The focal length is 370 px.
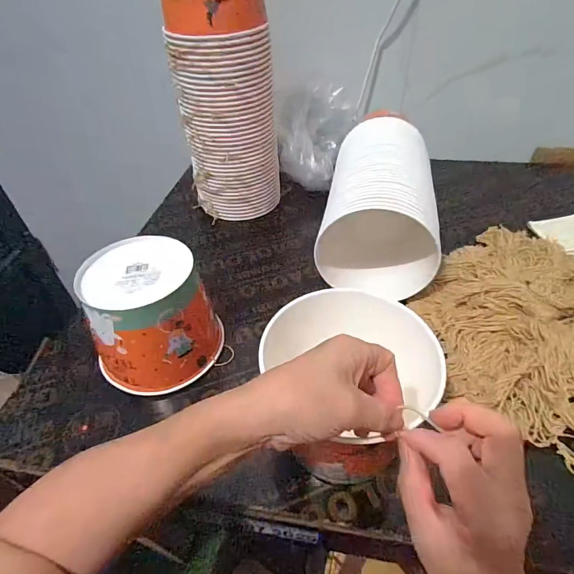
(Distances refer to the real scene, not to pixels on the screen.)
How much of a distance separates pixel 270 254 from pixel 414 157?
0.924 feet

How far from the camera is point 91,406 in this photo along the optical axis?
1.472ft

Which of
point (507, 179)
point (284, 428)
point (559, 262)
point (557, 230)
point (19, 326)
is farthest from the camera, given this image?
point (507, 179)

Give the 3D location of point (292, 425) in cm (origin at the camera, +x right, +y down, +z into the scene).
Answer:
(0.3, 8.5, 23.0)

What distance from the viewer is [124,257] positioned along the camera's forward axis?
0.455 meters

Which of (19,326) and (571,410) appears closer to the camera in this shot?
(571,410)

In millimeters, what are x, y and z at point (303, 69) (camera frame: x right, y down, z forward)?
(35, -447, 764)

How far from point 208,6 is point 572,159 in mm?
728

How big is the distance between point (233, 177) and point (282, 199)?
0.142 m

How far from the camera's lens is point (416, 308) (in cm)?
52.9

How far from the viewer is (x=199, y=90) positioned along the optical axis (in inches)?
22.12

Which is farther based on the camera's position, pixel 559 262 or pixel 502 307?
pixel 559 262

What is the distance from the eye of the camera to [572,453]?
389 millimetres

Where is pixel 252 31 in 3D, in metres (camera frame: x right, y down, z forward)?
(-0.051, -0.377, 0.548)

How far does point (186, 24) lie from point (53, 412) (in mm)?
532

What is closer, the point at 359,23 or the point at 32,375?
the point at 32,375

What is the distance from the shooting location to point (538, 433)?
39.9cm

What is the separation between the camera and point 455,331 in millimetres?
483

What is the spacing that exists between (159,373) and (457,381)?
13.88 inches

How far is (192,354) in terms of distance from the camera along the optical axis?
1.467 feet

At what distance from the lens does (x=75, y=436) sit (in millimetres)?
426

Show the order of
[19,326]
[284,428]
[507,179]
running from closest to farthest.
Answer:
[284,428], [19,326], [507,179]

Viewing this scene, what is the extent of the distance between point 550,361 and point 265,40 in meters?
0.586
